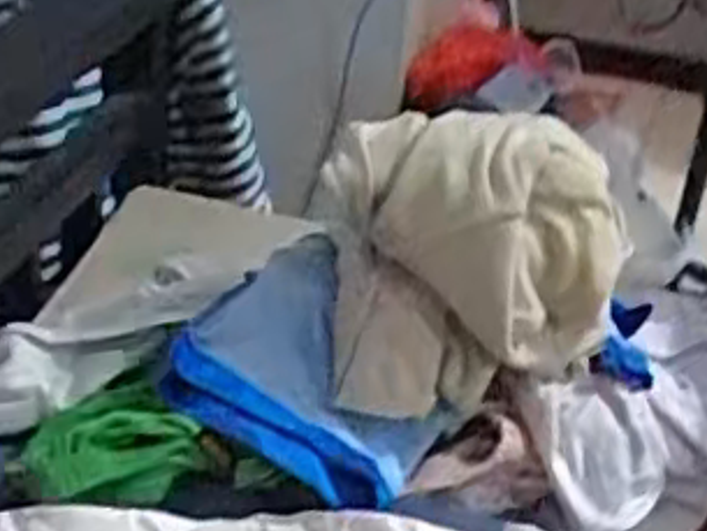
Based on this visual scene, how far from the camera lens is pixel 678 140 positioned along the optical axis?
2.311 m

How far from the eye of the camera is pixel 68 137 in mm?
1124

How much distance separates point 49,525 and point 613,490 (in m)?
0.347

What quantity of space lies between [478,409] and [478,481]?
0.046m

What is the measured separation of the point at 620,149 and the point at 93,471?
1603mm

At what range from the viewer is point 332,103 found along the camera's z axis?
1.972m

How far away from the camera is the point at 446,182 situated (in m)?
0.780

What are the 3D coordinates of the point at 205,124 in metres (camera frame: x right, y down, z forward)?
(-0.142, -0.136, 1.281)

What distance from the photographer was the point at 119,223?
3.837 feet

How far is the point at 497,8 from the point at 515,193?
1.693 meters

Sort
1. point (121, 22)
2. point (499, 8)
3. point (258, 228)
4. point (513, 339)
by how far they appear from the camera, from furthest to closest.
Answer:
point (499, 8), point (258, 228), point (121, 22), point (513, 339)

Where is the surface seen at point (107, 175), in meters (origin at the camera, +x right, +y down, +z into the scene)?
(-0.215, -0.080, 1.183)

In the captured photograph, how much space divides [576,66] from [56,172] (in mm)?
1567

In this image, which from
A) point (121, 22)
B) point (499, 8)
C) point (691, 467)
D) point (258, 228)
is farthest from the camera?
point (499, 8)

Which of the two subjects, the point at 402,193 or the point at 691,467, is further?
the point at 691,467

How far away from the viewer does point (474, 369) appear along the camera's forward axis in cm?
80.7

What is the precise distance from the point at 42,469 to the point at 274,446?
0.127 m

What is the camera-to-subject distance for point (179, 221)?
121.4 cm

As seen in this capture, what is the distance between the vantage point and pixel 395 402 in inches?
31.18

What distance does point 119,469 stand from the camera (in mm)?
747

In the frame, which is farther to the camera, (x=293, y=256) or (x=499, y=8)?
(x=499, y=8)

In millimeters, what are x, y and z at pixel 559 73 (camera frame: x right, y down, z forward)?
(388, -363, 2466)

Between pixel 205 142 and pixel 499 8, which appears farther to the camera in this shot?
pixel 499 8
